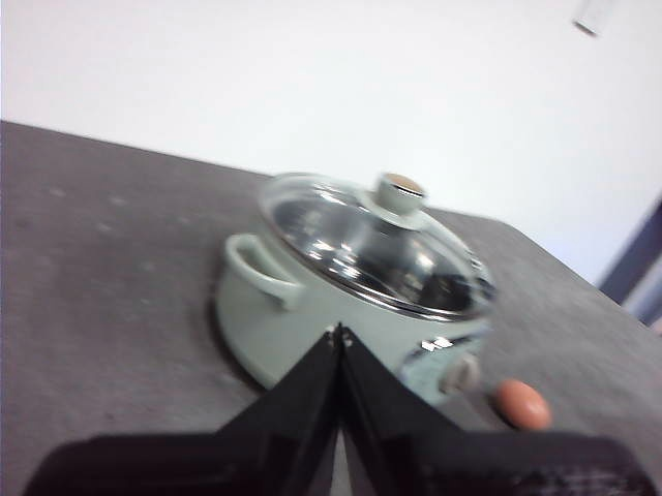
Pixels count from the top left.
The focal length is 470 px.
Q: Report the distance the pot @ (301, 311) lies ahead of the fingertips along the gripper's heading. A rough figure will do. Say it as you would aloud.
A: One hundred ninety-four millimetres
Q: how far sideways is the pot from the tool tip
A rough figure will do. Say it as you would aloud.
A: Left by twenty-seven millimetres
